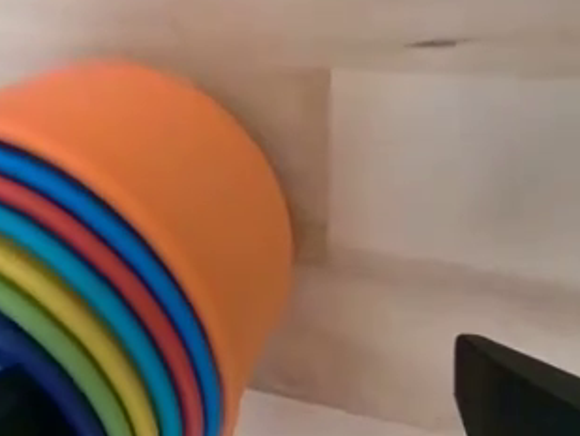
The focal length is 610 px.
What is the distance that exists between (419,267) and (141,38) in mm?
77

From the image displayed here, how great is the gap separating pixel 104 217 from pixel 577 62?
81 mm

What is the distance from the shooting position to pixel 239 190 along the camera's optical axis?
114mm

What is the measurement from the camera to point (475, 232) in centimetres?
12.8

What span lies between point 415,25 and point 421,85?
11mm

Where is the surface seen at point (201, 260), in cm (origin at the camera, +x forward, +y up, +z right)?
(9.4, -0.7, -1.4)

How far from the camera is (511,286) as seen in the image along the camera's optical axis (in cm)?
13.1

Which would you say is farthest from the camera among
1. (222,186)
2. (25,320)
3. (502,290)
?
(502,290)

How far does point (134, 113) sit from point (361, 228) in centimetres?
5.7

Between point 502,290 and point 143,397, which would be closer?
point 143,397

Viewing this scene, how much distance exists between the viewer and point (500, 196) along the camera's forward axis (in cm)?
12.3

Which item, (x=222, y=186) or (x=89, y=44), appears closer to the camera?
(x=222, y=186)

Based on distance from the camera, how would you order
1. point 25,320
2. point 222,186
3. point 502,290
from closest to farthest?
point 25,320 < point 222,186 < point 502,290

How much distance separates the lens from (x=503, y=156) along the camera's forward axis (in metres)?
0.119

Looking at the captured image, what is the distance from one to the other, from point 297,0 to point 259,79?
17 millimetres

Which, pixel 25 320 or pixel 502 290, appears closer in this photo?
pixel 25 320

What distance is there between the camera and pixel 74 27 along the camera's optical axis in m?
0.133

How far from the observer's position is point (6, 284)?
75 mm

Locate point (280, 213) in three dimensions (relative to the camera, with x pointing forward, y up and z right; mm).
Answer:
(133, 1, -2)

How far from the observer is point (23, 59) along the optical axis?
0.462 ft

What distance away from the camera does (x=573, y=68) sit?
0.357ft

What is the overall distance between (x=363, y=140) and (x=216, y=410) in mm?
61

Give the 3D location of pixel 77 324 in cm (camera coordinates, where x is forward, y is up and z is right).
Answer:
(7.7, -1.4, -2.8)
